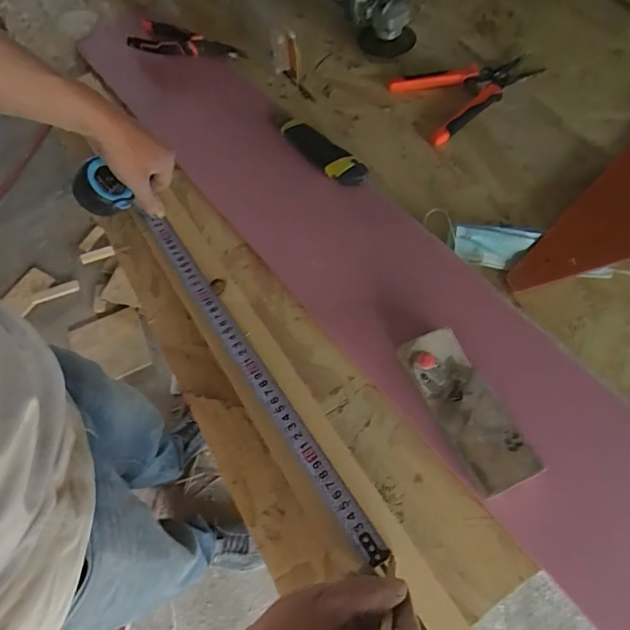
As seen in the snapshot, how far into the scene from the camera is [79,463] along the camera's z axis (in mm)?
408

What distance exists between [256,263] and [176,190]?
0.157 m

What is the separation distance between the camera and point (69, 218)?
1687 mm

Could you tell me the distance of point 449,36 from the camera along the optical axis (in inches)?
26.47

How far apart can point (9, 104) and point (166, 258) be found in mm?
194

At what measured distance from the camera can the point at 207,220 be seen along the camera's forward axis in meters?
0.546

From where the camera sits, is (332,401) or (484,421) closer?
(484,421)

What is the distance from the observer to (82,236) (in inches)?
64.68

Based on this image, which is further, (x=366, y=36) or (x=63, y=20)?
(x=63, y=20)

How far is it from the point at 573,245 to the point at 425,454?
28.9 cm

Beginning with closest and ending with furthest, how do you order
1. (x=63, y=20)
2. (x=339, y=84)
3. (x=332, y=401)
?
1. (x=332, y=401)
2. (x=339, y=84)
3. (x=63, y=20)

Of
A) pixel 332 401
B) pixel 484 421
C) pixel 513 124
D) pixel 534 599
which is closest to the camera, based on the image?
pixel 484 421

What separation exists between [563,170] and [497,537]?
0.440 metres

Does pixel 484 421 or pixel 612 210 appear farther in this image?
pixel 612 210

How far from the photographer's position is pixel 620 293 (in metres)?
0.467

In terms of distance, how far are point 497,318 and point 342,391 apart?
0.596 feet

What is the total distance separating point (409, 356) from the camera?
41.5cm

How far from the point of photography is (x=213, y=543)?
0.979m

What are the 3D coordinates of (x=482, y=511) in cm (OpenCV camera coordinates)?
(14.6, 17.1, 38.0)

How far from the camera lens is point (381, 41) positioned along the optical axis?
65.8 centimetres

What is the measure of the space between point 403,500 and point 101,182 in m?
0.443

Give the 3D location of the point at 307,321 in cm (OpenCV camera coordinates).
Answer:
(-0.8, 0.7, 47.7)

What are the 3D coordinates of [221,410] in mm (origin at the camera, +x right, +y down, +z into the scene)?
(-93, 95, 435)
